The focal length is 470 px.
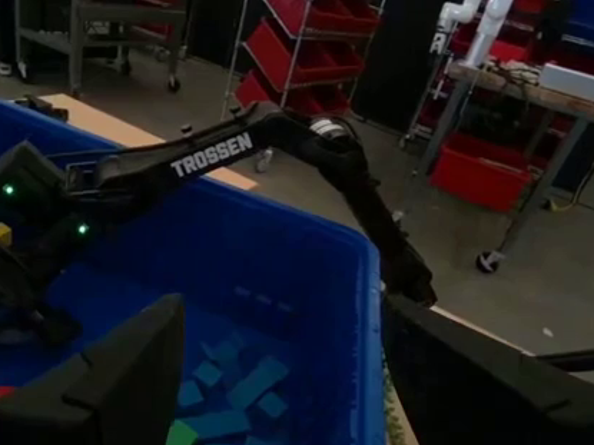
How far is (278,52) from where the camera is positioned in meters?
2.886

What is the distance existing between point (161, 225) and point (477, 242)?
2731mm

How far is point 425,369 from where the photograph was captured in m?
0.089

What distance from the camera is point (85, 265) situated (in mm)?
663

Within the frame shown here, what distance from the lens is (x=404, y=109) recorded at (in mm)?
4239

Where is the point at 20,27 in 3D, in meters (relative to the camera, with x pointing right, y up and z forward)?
(-1.965, 1.390, 3.114)

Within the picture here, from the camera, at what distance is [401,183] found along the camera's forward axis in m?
3.454

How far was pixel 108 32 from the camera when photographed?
11.921ft

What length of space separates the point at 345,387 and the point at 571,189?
4.218 meters

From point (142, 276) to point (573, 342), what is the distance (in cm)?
232.0

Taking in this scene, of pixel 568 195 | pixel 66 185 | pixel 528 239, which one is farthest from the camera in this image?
pixel 568 195

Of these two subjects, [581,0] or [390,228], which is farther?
[581,0]

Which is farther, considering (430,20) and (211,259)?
(430,20)

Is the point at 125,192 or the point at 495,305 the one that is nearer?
the point at 125,192

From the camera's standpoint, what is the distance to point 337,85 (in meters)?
3.634

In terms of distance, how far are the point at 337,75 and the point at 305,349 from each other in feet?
9.727

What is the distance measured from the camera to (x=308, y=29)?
2.833m

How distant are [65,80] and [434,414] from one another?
388.9 cm

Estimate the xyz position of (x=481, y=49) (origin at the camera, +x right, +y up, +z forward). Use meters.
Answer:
(0.856, 0.811, 2.290)

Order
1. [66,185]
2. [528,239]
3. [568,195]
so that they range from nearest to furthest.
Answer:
[66,185], [528,239], [568,195]

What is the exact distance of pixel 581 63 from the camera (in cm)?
380.3

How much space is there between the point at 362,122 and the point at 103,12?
2379mm

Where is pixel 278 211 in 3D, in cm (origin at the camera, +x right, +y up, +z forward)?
(-2.5, 1.4, 59.3)
